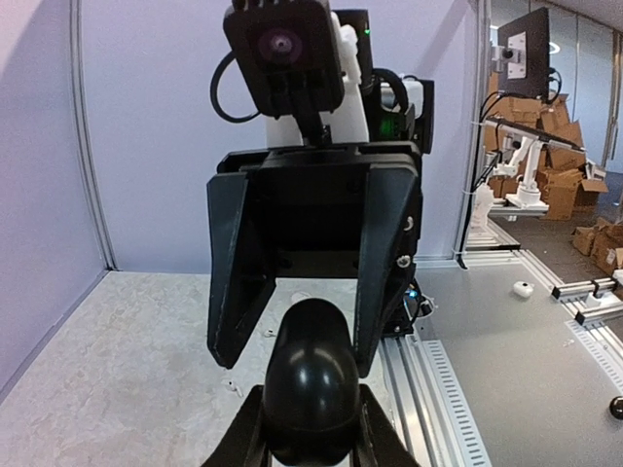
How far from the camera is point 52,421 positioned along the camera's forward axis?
37.3cm

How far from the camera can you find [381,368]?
1.760ft

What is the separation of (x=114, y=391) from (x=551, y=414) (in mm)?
742

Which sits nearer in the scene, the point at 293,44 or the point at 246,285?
the point at 293,44

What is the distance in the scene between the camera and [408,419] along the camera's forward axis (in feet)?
1.42

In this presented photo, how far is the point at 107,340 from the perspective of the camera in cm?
57.9

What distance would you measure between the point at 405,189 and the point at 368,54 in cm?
11.9

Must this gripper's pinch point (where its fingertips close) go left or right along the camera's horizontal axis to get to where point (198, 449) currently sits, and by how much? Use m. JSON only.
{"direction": "left", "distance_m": 0.158}

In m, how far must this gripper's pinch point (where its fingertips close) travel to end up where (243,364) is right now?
0.51

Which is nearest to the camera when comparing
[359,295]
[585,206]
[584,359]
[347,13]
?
[359,295]

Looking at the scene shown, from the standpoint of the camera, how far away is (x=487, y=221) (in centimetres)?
107.5

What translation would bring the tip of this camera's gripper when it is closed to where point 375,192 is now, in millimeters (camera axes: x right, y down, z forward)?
(25, -67, 34)

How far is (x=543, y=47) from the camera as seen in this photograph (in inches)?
19.97

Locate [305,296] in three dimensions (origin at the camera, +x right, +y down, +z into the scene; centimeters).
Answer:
(-0.8, 15.1, 73.5)

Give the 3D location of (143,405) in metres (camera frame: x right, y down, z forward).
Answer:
(-0.271, 0.290, 0.446)

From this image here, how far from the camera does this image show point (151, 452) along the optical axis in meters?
0.37

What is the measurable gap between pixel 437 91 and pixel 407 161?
0.70m

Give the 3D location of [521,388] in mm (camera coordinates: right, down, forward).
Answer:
(370, 278, 450)

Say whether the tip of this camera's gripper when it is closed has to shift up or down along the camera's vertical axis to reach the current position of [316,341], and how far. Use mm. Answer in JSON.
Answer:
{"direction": "up", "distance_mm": 24}

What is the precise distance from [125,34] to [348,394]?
2.993 feet

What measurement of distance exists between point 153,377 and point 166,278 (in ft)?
1.14

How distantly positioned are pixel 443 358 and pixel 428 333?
7.3cm

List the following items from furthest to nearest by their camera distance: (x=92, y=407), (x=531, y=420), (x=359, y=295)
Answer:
(x=92, y=407) → (x=531, y=420) → (x=359, y=295)

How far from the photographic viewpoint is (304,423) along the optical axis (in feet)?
0.21

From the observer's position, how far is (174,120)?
2.427ft

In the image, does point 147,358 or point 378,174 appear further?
point 147,358

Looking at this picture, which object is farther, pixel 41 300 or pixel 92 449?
pixel 41 300
